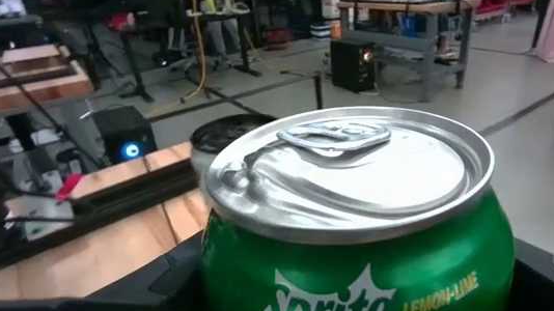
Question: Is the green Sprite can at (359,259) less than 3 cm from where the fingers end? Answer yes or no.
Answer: No

